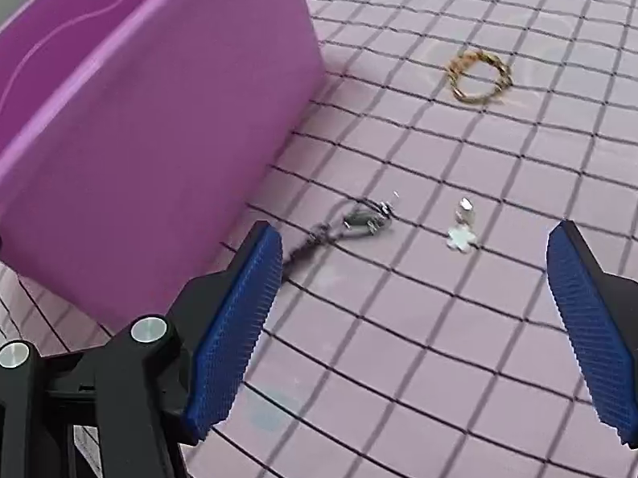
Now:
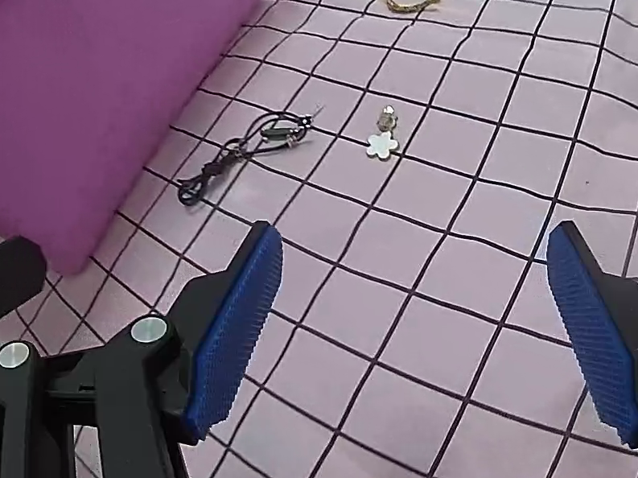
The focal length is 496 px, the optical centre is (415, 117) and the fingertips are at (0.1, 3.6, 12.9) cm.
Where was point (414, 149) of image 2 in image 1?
[491, 242]
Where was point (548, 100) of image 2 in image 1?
[608, 199]
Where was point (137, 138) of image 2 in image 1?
[215, 216]
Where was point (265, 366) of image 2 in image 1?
[361, 434]
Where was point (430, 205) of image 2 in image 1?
[508, 295]
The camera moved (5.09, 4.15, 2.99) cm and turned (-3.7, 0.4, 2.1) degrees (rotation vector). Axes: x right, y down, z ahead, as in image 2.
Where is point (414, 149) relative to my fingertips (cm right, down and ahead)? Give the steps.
Same point in image 1: (491, 242)
Lens distortion: small
With the camera's turn undone = (491, 242) rotated by (3.7, -0.4, -2.1) degrees = (490, 206)
Disparity in x = 490 - 414 = 76 px
Pixels from centre = 490 - 415 = 75 px
Depth = (focal length · move right - pixels from centre · move ahead) / disparity = (496 · 5.09 - 75 · 2.99) / 76 = (2524.64 - 224.25) / 76 = 2300.39 / 76 = 30.3 cm
Right of the camera = (x - centre x) · depth / focal length = (414 - 415) · 30.3 / 496 = -0.1 cm
Down from the camera = (y - centre y) · depth / focal length = (149 - 117) · 30.3 / 496 = 2.0 cm
Offset = (right, down, depth) - fingertips = (-0.1, 2.0, 30.3) - (0.1, 3.6, 12.9) = (-0.2, -1.6, 17.4) cm
Between the fingers? no
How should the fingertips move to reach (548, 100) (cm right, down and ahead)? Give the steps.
Same point in image 1: (608, 199)
Lens distortion: too large to triangulate
Depth by eye ≈ 29.4 cm
Right of the camera ≈ 8.1 cm
Down from the camera ≈ -1.1 cm
Offset = (right, down, depth) - fingertips = (8.1, -1.1, 29.4) - (0.1, 3.6, 12.9) = (8.0, -4.7, 16.5) cm
Between the fingers? no
